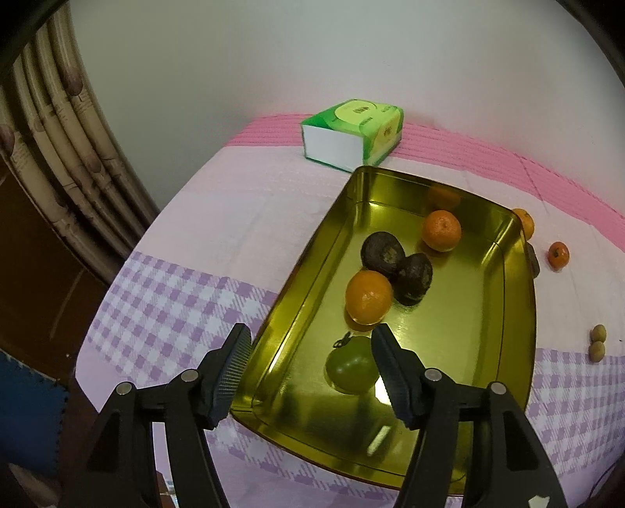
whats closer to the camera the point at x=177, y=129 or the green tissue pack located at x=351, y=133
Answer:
the green tissue pack located at x=351, y=133
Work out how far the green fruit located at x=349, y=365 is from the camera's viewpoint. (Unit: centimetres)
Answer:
13.5 cm
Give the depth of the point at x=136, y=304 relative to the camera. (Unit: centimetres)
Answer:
21.6 cm
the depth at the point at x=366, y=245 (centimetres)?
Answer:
18.7 cm
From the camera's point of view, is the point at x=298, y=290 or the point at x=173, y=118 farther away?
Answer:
the point at x=173, y=118
